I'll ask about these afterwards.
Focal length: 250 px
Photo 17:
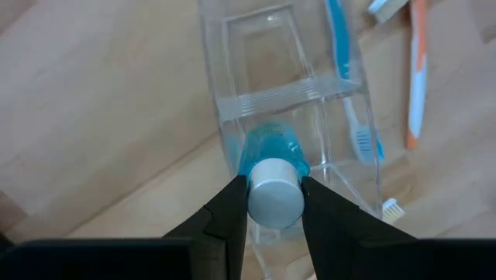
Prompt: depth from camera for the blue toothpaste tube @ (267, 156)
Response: About 0.118m.

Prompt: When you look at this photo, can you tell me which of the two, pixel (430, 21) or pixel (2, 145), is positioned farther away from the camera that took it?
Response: Pixel (2, 145).

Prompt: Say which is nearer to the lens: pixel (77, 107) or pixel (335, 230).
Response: Pixel (335, 230).

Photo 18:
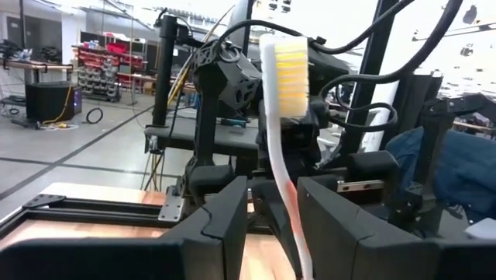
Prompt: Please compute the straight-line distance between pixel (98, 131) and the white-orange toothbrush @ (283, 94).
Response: About 4.241m.

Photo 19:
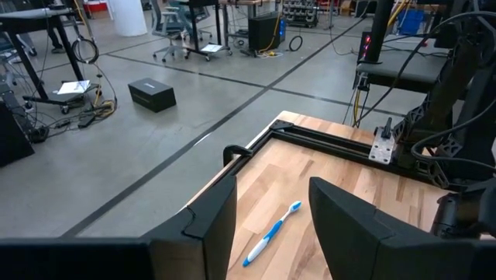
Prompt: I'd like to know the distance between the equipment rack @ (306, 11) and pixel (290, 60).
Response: About 2.186m.

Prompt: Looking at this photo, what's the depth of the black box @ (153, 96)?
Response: About 2.659m.

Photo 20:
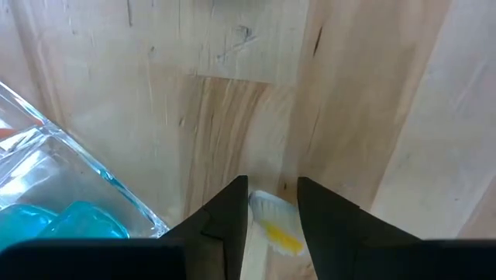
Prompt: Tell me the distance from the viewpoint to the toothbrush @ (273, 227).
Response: About 0.118m.

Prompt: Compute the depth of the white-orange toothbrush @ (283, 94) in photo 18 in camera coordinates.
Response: About 0.096m.

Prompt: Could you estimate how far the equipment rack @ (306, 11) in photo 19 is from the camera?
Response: About 5.521m.

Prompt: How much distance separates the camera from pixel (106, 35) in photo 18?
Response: About 4.810m.

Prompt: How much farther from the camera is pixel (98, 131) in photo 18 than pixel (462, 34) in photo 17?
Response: 3.514m.

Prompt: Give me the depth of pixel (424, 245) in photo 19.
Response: About 0.045m.

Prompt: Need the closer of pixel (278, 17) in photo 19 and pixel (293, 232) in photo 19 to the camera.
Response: Pixel (293, 232) in photo 19.

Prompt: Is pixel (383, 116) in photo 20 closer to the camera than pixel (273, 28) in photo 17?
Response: Yes.

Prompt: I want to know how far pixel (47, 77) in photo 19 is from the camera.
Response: About 3.507m.

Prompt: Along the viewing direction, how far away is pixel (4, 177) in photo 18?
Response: About 2.156m.

